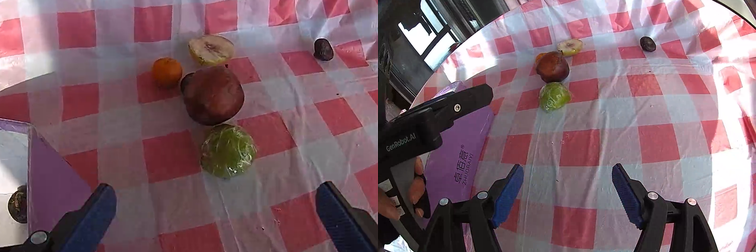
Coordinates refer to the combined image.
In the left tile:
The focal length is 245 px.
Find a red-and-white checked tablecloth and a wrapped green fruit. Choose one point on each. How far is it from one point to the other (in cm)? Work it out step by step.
Red-and-white checked tablecloth: pixel (337, 110), depth ≈ 31.4 cm
Wrapped green fruit: pixel (228, 151), depth ≈ 23.7 cm
Difference across the image ≈ 16.3 cm
Depth difference = 31.4 − 23.7 = 7.7 cm
Total distance = √(difference across the image² + depth difference²) = √(16.3² + 7.7²) = 18.0 cm
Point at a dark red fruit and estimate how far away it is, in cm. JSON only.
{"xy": [214, 95], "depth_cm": 24.4}
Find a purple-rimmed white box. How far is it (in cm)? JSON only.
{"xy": [49, 174], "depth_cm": 14.3}
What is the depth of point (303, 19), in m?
0.40
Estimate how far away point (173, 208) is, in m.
0.23
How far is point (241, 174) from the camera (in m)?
0.25
